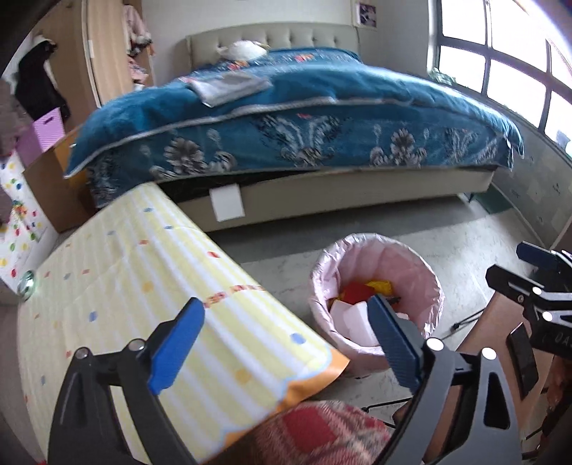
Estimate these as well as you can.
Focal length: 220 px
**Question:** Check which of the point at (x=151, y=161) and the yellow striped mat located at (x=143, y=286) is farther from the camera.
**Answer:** The point at (x=151, y=161)

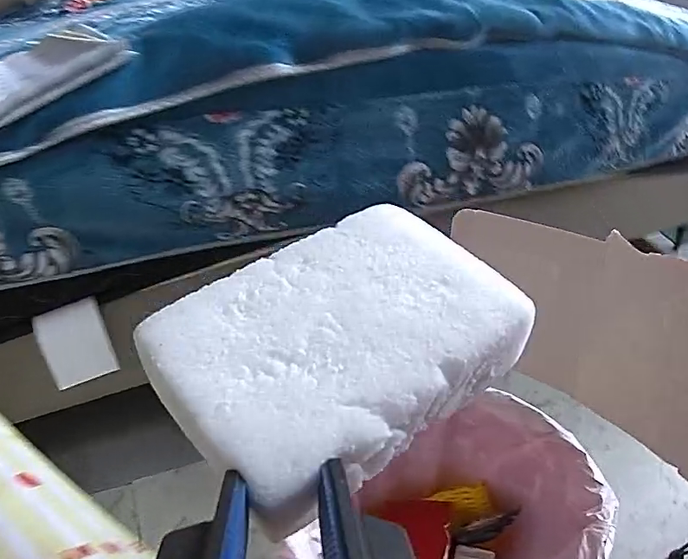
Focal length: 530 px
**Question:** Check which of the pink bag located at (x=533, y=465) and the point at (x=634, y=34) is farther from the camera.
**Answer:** The point at (x=634, y=34)

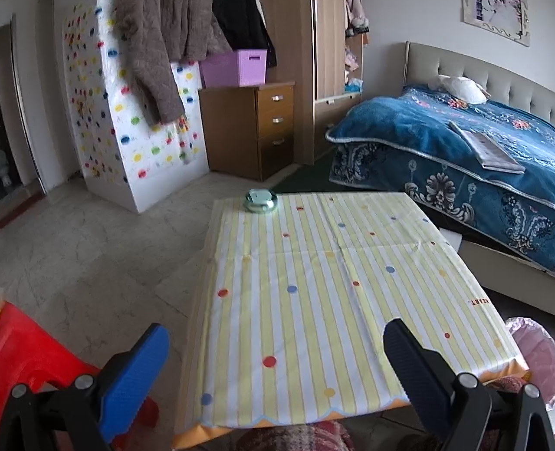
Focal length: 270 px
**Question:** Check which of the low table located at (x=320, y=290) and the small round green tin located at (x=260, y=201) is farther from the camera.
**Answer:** The small round green tin

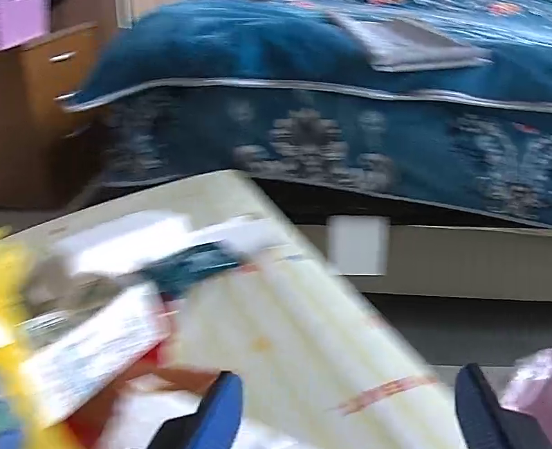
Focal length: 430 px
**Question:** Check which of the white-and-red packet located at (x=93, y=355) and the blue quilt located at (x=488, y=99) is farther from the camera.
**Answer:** The blue quilt

